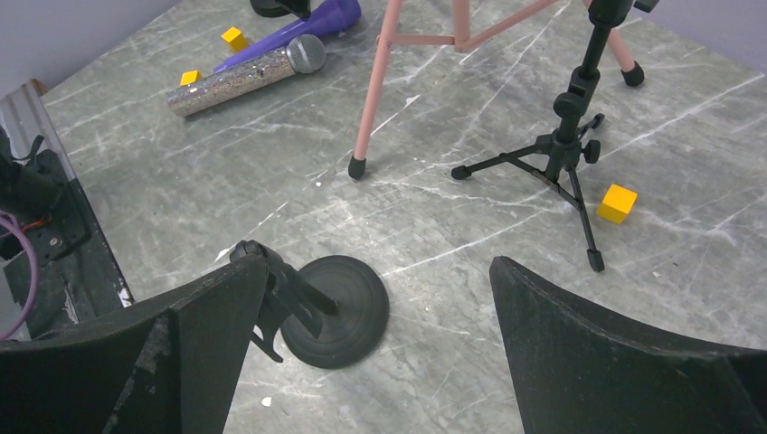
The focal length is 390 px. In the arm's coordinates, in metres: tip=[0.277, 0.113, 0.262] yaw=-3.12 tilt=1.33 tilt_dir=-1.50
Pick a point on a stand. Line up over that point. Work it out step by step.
Stand: at (461, 40)
Where the gripper would land: (436, 351)
Error right in the image: about 0.052 m
Error up in the image: about 0.348 m
Image right, in the arm's axes = (cos(yaw), sin(yaw)) = (cos(-3.12), sin(-3.12)) = (-1.000, -0.022)
Image up, in the arm's axes = (-sin(yaw), cos(yaw)) = (0.022, -1.000)
Move = error right * image right + error up * image up = 0.052 * (-1.000, -0.022) + 0.348 * (0.022, -1.000) = (-0.044, -0.349) m
Target = tip + move = (0.277, 0.113) + (-0.044, -0.349) = (0.233, -0.236) m
Distance to move = sqrt((-0.044)^2 + (-0.349)^2) = 0.352 m
Already lined up (within 0.02 m)? 0.352 >= 0.02, so no
